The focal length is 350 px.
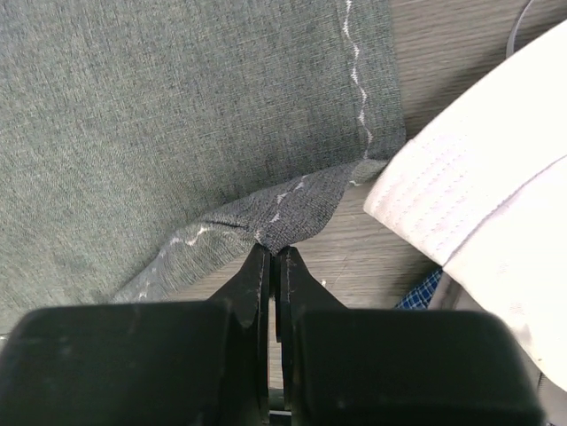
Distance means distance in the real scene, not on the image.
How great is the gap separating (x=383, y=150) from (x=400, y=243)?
0.06 m

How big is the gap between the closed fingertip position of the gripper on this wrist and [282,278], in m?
0.05

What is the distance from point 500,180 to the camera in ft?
0.50

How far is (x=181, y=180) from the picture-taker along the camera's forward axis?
0.766ft

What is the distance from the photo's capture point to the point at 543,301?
14.5 centimetres

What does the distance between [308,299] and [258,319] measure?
0.02m

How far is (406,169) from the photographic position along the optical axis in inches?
6.57

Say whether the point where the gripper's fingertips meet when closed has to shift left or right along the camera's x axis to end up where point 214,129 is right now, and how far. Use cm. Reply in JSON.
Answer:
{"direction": "left", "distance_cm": 4.1}

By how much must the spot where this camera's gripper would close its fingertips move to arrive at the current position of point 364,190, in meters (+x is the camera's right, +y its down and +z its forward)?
(0.051, -0.031, 0.059)

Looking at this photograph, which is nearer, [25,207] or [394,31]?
[394,31]

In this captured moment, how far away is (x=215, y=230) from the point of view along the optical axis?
154 millimetres

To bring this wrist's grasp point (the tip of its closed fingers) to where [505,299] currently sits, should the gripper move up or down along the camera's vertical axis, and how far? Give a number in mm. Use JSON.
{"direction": "down", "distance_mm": 20}

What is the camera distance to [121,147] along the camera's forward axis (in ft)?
0.77

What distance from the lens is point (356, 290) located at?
23.3 cm

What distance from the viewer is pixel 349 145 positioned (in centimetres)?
20.1

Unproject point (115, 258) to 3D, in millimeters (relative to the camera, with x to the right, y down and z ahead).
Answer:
(-133, 36, 271)

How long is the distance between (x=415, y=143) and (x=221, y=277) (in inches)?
6.23

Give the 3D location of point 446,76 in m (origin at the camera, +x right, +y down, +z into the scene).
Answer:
(0.083, -0.070, 0.178)

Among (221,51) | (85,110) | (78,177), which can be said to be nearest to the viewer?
(221,51)

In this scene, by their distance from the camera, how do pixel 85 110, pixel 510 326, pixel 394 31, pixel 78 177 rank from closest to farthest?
pixel 510 326
pixel 394 31
pixel 85 110
pixel 78 177

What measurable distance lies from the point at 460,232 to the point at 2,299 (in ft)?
1.26

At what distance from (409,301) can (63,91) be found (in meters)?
0.26

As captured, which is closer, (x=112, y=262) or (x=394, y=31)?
(x=394, y=31)

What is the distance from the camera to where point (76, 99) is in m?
0.23

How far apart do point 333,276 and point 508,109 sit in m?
0.14

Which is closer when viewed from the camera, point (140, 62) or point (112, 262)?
point (140, 62)

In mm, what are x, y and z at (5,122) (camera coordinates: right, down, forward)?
(-202, -66, 249)
